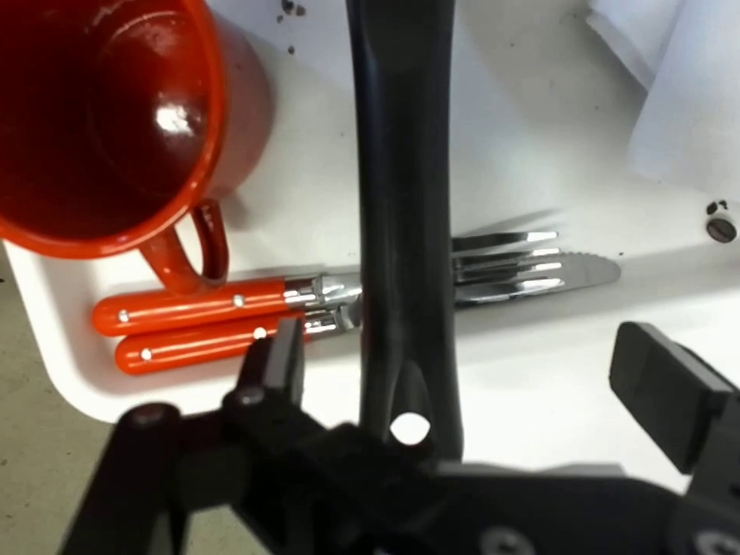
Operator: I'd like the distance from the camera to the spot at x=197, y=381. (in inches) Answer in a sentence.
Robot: Along the camera's viewing axis, the spot at x=197, y=381 is 9.3 inches out.
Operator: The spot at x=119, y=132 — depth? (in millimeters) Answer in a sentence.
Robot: The distance from the camera to the spot at x=119, y=132 is 232 millimeters.
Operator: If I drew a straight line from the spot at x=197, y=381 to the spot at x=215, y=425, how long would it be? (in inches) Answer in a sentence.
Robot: The vector from the spot at x=197, y=381 to the spot at x=215, y=425 has a length of 5.2 inches.
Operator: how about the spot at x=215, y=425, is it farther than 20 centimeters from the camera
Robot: no
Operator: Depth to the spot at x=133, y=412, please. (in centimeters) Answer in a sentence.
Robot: The spot at x=133, y=412 lies at roughly 10.4 centimeters from the camera.
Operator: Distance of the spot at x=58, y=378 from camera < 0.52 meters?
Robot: yes
